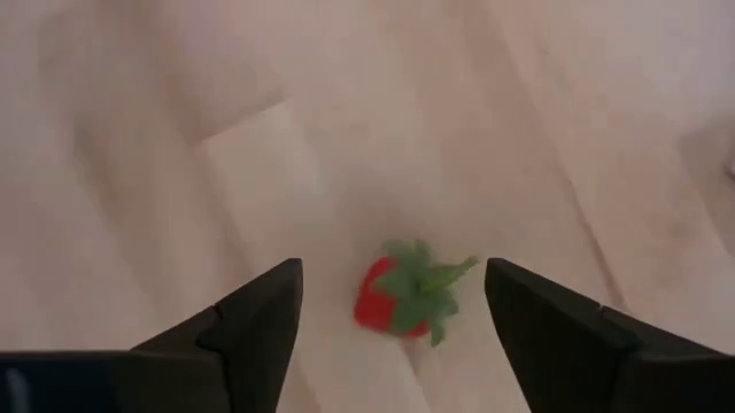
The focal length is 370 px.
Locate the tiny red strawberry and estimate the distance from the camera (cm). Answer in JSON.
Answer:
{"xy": [404, 301], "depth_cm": 15.6}

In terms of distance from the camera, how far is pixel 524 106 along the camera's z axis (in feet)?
0.544

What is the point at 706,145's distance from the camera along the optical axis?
16.7 centimetres

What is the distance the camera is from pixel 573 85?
166 mm

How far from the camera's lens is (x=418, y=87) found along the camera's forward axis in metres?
0.165

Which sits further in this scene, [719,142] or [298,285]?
[719,142]

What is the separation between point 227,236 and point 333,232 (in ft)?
0.155

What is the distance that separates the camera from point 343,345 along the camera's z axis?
168 millimetres

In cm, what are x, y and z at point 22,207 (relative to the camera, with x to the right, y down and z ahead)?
(-15.4, -0.1, 16.5)

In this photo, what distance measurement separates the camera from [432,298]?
0.515ft

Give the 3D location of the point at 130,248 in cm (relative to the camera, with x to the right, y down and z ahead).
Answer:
(-10.5, 1.7, 16.5)

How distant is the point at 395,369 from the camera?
0.169m

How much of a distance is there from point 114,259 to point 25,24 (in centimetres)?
11.3

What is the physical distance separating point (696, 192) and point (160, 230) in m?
0.244

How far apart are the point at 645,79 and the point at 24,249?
0.291 metres

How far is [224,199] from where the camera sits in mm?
165

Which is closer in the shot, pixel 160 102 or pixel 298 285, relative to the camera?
pixel 298 285

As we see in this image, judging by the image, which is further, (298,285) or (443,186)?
(443,186)
